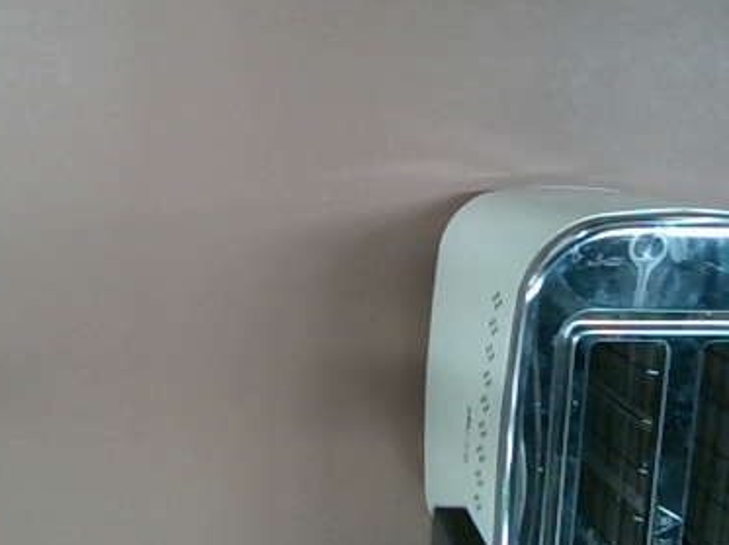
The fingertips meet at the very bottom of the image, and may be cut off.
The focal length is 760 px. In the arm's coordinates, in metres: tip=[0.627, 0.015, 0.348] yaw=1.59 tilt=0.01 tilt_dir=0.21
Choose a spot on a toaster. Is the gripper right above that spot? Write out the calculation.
Toaster: at (636, 352)
Going straight down, the gripper lands at: (242, 270)
Error right in the picture ≈ 0.188 m
Error up in the picture ≈ -0.018 m
Picture right, in the arm's axes = (cos(yaw), sin(yaw)) = (cos(1.59), sin(1.59)) = (-0.019, 1.000)
Picture up, in the arm's axes = (-sin(yaw), cos(yaw)) = (-1.000, -0.019)
Move = error right · picture right + error up · picture up = 0.188 · (-0.019, 1.000) + (-0.018) · (-1.000, -0.019) = (0.014, 0.188) m
New position = tip + move = (0.627, 0.015) + (0.014, 0.188) = (0.641, 0.203) m
Length of the move = √(0.014² + 0.188²) = 0.189 m
Lined up (within 0.02 m)? 0.189 ≥ 0.02, so no
